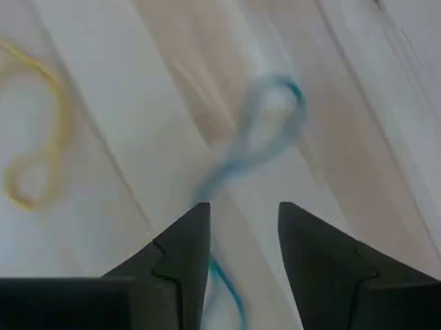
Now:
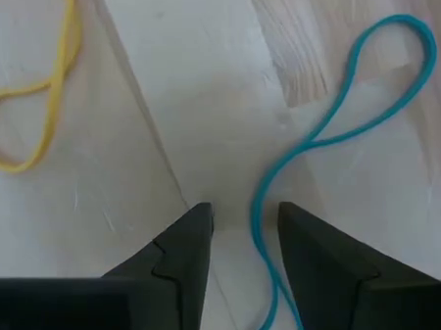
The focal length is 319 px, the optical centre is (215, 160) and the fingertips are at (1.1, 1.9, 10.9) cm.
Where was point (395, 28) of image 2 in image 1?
[276, 88]
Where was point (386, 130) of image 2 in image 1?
[283, 160]
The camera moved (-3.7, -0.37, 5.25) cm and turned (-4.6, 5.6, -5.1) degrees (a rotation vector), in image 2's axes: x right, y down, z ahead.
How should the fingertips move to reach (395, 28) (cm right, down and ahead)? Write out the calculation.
In image 1: (276, 88)
Lens distortion: small
Without the rotation = (276, 88) rotated by (4.6, -5.6, 5.1) degrees = (252, 66)
Disparity in x = 252 − 395 = -143 px
Pixels from centre = 252 − 215 = 37 px
Depth = (focal length × move right − pixels from centre × move ahead) ÷ disparity = (319 × (-3.7) − 37 × 5.25) ÷ (-143) = (-1180.3 − 194.25) ÷ (-143) = -1374.55 ÷ (-143) = 9.6 cm
Right of the camera = (x − centre x) × depth ÷ focal length = (395 − 215) × 9.6 ÷ 319 = 5.4 cm
Down from the camera = (y − centre y) × depth ÷ focal length = (28 − 160) × 9.6 ÷ 319 = -4.0 cm
Offset = (right, down, depth) − fingertips = (5.4, -4.0, 9.6) − (1.1, 1.9, 10.9) = (4.3, -5.9, -1.3) cm
Between the fingers? no
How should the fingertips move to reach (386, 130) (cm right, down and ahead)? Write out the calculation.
In image 1: (283, 160)
Lens distortion: small
Without the rotation = (283, 160) rotated by (4.6, -5.6, 5.1) degrees = (252, 139)
Disparity in x = 252 − 386 = -134 px
Pixels from centre = 252 − 215 = 37 px
Depth = (focal length × move right − pixels from centre × move ahead) ÷ disparity = (319 × (-3.7) − 37 × 5.25) ÷ (-134) = (-1180.3 − 194.25) ÷ (-134) = -1374.55 ÷ (-134) = 10.3 cm
Right of the camera = (x − centre x) × depth ÷ focal length = (386 − 215) × 10.3 ÷ 319 = 5.5 cm
Down from the camera = (y − centre y) × depth ÷ focal length = (130 − 160) × 10.3 ÷ 319 = -1.0 cm
Offset = (right, down, depth) − fingertips = (5.5, -1.0, 10.3) − (1.1, 1.9, 10.9) = (4.4, -2.9, -0.6) cm
Between the fingers? no
